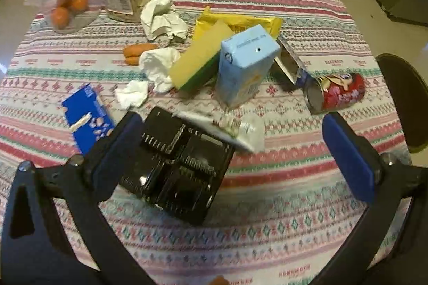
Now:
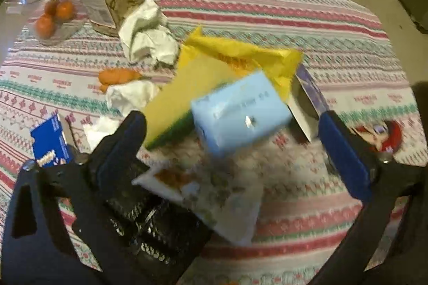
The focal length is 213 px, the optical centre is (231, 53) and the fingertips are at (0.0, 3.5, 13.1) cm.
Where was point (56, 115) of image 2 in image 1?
[89, 84]
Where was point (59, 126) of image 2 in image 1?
[92, 92]
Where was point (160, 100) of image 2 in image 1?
[186, 56]
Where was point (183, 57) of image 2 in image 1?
[197, 29]
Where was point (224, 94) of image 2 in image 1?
[240, 35]
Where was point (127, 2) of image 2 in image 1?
out of view
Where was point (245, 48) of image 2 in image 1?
[243, 18]
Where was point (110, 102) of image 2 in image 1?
[142, 65]
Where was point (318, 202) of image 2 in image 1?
[306, 135]
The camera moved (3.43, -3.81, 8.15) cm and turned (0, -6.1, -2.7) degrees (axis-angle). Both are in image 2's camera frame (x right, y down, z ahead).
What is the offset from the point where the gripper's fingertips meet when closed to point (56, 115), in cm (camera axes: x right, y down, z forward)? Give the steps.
Match in image 1: (89, 84)
Lens distortion: too large to triangulate
Depth by eye ~ 17.5 cm
Right of the camera ~ -20.0 cm
Down from the camera ~ 7.1 cm
From the fingertips = (right, down, depth) - fingertips = (-20.0, 7.1, 17.5) - (0.0, 3.5, 13.1) = (-20.0, 3.6, 4.4) cm
If I closed now, would that point be between the fingertips? no
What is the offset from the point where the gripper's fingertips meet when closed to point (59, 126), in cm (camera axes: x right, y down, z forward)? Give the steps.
Match in image 1: (92, 92)
Lens distortion: too large to triangulate
Depth by eye ~ 16.8 cm
Right of the camera ~ -19.0 cm
Down from the camera ~ 8.0 cm
From the fingertips = (right, down, depth) - fingertips = (-19.0, 8.0, 16.8) - (0.0, 3.5, 13.1) = (-19.0, 4.5, 3.7) cm
If I closed now, would that point be between the fingertips? no
